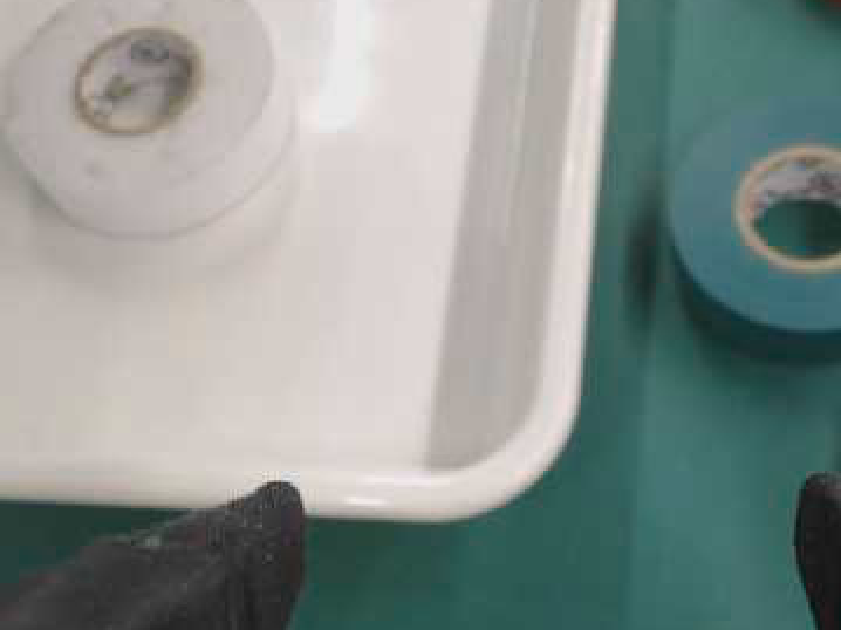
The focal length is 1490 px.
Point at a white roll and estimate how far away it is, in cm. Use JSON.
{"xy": [151, 94], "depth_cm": 41.0}
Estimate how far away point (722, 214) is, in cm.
37.9
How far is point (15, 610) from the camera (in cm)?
11.4
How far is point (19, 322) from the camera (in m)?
0.401
